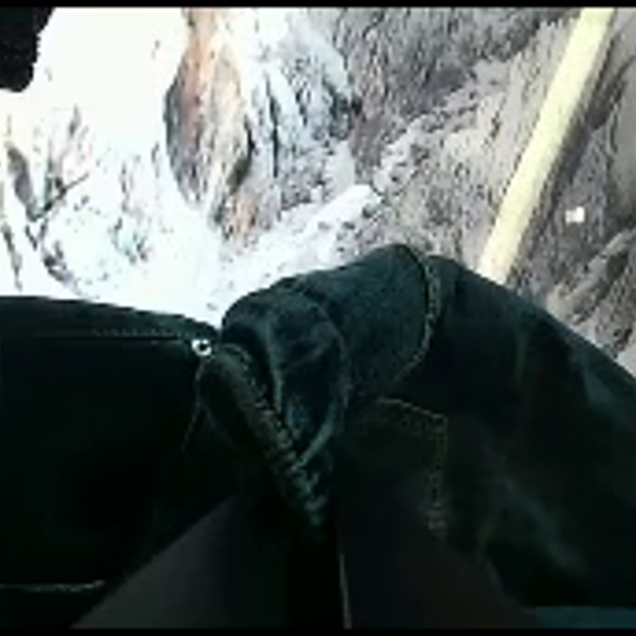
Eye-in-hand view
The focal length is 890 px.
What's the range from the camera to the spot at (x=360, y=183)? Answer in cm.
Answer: 41cm
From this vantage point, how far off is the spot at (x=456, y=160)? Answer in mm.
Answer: 450mm
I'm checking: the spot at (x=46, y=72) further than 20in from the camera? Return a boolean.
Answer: false
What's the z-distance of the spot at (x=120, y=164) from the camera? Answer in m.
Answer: 0.34m
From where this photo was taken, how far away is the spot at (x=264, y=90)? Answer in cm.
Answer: 38cm
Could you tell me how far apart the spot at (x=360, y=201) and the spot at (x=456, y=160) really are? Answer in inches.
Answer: 3in
